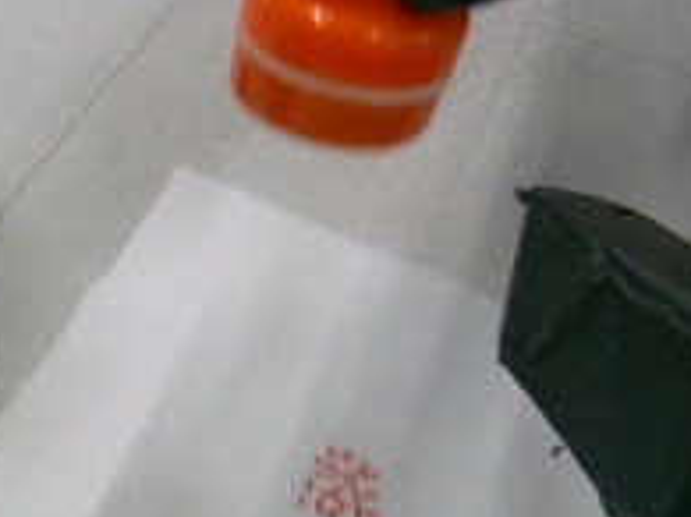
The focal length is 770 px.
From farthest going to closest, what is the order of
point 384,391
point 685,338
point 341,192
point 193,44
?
point 193,44
point 341,192
point 384,391
point 685,338

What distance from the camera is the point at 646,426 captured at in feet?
0.274

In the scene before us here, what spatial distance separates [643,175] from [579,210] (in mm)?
116

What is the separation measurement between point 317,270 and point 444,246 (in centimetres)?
3.0

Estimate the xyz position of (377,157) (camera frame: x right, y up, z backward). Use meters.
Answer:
(0.007, 0.025, -0.197)

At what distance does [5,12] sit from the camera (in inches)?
8.30

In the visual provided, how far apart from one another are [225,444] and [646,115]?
0.141 metres

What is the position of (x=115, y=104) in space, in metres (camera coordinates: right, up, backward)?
(-0.060, 0.040, -0.196)

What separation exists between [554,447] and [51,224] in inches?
4.63

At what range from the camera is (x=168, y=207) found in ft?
0.585

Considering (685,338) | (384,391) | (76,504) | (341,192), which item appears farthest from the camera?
(341,192)

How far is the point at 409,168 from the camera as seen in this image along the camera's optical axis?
0.642 feet

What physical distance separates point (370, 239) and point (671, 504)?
4.26 inches

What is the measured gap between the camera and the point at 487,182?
0.197 m

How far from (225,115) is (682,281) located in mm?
138

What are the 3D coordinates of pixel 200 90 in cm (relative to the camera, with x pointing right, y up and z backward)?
(-3.9, 4.4, -20.2)

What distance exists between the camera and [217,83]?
205 millimetres

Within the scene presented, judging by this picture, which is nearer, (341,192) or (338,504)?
(338,504)

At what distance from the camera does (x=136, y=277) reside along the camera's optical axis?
166mm

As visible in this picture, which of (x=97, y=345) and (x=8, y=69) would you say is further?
(x=8, y=69)

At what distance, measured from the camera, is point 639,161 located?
0.681ft

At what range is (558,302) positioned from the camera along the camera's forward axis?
0.318 ft
